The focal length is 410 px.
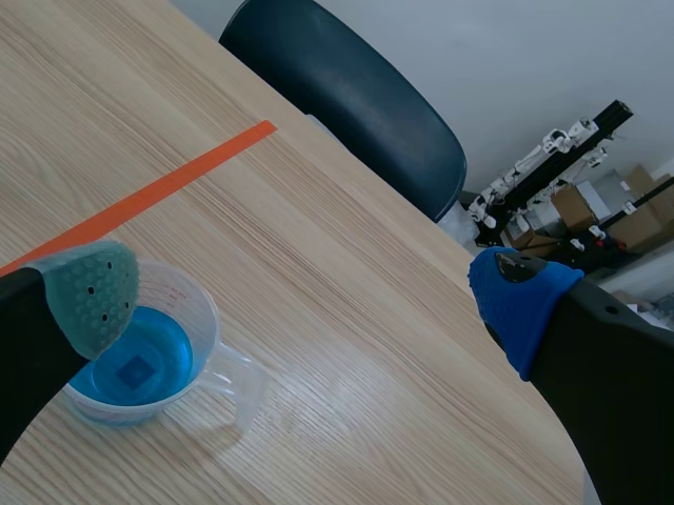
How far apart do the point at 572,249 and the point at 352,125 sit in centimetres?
156.5

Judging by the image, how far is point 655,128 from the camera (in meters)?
1.658

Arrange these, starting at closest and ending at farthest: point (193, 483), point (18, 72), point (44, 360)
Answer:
1. point (44, 360)
2. point (193, 483)
3. point (18, 72)

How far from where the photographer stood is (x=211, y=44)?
557 millimetres

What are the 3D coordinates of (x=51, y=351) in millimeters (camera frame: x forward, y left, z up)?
(86, 62, -22)

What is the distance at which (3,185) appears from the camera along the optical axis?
12.87 inches

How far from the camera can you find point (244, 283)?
0.384m

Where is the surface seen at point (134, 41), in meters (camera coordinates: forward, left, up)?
(0.488, 0.251, 0.251)

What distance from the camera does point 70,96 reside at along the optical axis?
402 millimetres

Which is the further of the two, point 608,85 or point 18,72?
point 608,85

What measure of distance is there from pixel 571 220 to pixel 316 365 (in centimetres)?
185.1

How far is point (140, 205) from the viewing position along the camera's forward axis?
375 millimetres

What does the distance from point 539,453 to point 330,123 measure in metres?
0.515

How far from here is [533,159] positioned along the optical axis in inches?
61.79

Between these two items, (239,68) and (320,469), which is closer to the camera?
(320,469)

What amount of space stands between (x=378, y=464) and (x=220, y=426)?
139 millimetres

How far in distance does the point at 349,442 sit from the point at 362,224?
249 mm

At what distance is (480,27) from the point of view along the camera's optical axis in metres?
1.209

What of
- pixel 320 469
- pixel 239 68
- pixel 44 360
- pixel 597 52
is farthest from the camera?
pixel 597 52

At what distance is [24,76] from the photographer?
39.1 cm

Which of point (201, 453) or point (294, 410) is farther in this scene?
point (294, 410)

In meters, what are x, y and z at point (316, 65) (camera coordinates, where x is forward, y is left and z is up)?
(0.607, 0.040, 0.274)

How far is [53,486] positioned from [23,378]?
23.3 centimetres
